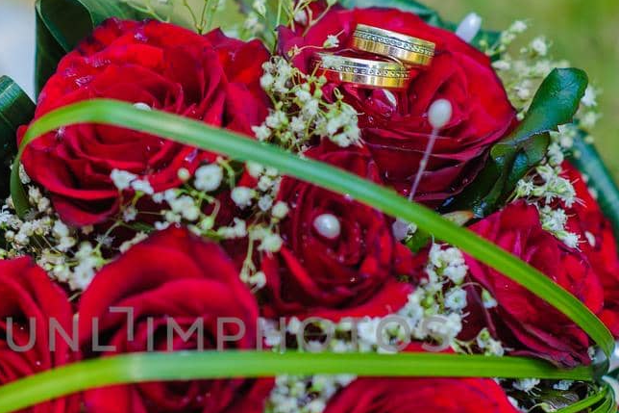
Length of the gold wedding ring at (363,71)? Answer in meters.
0.024 m
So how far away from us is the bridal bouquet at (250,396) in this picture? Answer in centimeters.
36.1 cm
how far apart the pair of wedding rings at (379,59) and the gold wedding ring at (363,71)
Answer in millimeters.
5 mm
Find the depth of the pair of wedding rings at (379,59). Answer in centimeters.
40.2 cm
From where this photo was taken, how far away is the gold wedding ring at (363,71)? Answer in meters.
0.401 m
